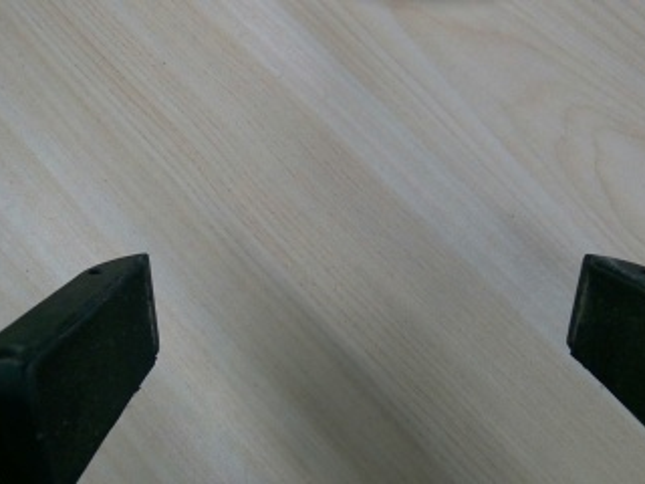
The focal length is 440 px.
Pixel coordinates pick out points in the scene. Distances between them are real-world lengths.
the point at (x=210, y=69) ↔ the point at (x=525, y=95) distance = 11 cm
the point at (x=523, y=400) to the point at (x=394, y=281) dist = 5 cm
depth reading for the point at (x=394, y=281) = 14 cm
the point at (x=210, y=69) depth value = 16 cm
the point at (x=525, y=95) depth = 16 cm
